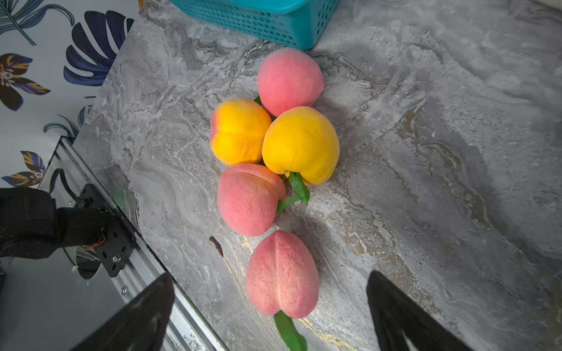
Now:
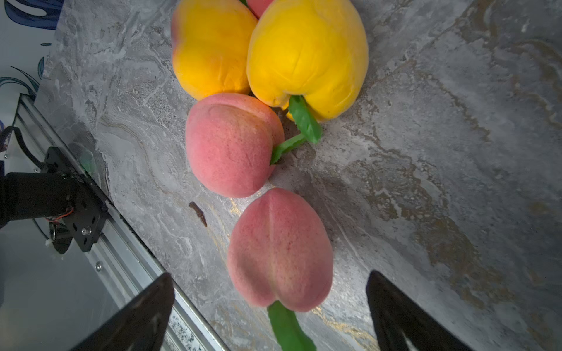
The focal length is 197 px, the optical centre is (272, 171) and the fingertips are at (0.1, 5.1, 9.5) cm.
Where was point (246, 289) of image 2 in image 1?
[260, 301]
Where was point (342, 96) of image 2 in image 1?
[323, 174]
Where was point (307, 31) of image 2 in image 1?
[301, 141]
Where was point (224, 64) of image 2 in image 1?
[246, 146]
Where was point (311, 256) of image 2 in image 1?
[303, 278]
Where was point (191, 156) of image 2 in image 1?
[224, 207]
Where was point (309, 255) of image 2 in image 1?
[301, 278]
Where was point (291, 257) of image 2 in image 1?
[290, 278]
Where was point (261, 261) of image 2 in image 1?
[270, 282]
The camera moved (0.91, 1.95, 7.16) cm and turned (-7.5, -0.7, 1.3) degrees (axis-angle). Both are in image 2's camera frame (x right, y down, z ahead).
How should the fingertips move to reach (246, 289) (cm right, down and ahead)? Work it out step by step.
In image 1: (260, 301)
Lens distortion: small, but non-square pixels can throw off triangulation
Depth: about 10.8 cm
Right of the camera: about -1.4 cm
Down from the camera: about 6.0 cm
From the fingertips = (right, down, depth) - fingertips = (-1.4, 6.0, 10.8) - (0.1, 5.1, 9.5) = (-1.5, 0.9, 1.3) cm
Between the fingers? maybe
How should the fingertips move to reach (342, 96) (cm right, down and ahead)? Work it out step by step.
In image 1: (323, 174)
Lens distortion: small, but non-square pixels can throw off triangulation
Depth: about 12.2 cm
Right of the camera: about 4.4 cm
Down from the camera: about -4.4 cm
From the fingertips = (right, down, depth) - fingertips = (4.4, -4.4, 12.2) - (0.1, 5.1, 9.5) = (4.3, -9.5, 2.7) cm
Between the fingers? no
